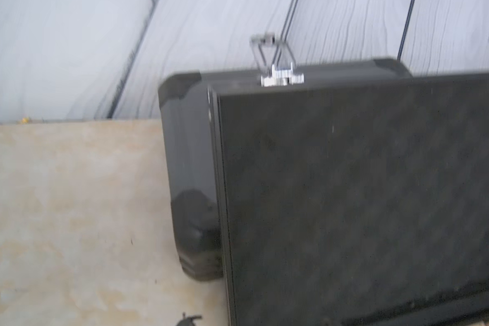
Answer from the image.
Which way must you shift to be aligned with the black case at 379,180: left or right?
Right
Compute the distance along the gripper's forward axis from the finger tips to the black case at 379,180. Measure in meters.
0.114 m
